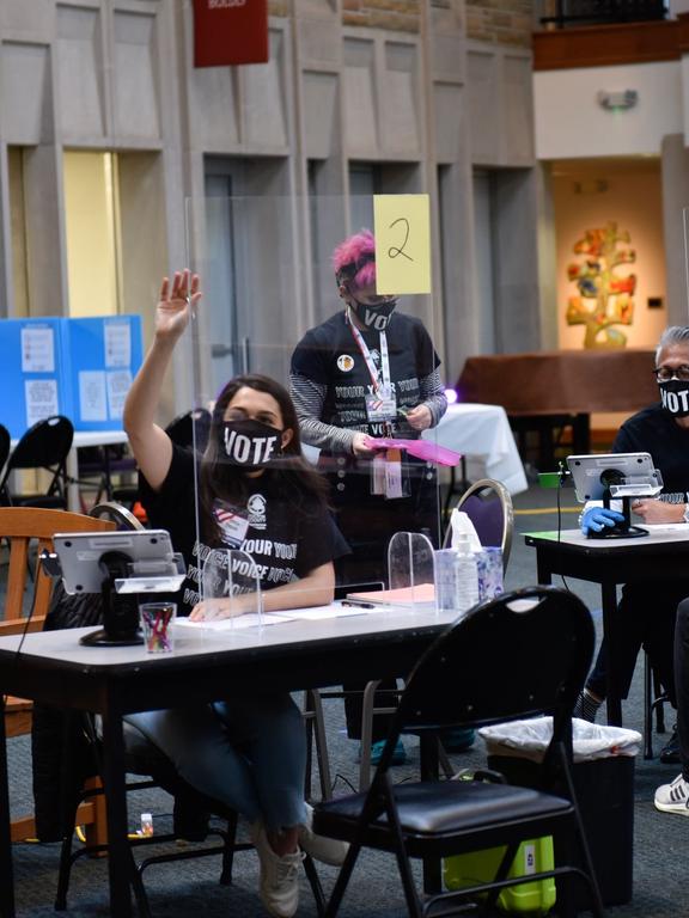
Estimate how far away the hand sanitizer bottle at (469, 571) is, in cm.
717.7
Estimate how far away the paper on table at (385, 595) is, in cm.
747.5
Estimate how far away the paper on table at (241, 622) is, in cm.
691.9
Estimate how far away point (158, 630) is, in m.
6.359
